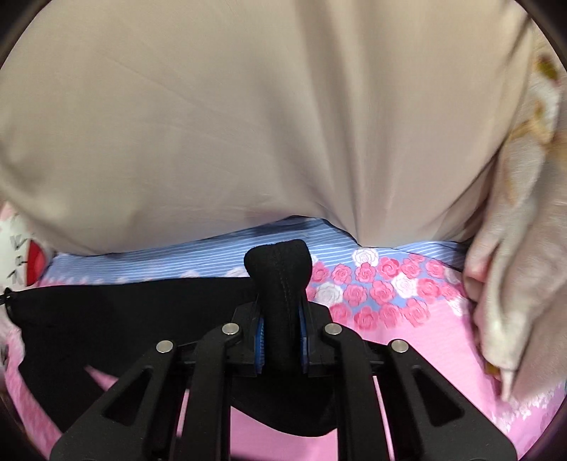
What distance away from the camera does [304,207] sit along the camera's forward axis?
1.006 ft

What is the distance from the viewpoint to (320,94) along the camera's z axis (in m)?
0.168

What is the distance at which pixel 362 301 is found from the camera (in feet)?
0.915

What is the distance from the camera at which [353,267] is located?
1.046 ft

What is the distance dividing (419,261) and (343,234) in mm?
137

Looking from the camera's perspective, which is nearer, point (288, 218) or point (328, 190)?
point (328, 190)

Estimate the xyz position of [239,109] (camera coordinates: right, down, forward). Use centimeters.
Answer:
(-4.0, -11.0, 17.3)

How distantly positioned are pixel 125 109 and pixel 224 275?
288 millimetres

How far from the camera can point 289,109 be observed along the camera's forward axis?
18.0 centimetres

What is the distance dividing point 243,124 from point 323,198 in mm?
153

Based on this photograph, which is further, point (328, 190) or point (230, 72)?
point (328, 190)

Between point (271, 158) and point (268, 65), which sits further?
point (271, 158)

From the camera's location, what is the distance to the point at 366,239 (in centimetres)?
32.4

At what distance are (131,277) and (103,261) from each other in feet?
0.562

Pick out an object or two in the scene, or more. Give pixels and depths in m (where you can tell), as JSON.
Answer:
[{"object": "bedsheet", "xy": [446, 349], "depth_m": 0.196}, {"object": "pants", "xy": [124, 311]}, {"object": "pale fluffy blanket", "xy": [514, 249]}]

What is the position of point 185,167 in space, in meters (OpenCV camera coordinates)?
(-0.104, -0.068, 0.211)

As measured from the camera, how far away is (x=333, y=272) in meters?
0.321

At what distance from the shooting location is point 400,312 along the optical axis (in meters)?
0.253
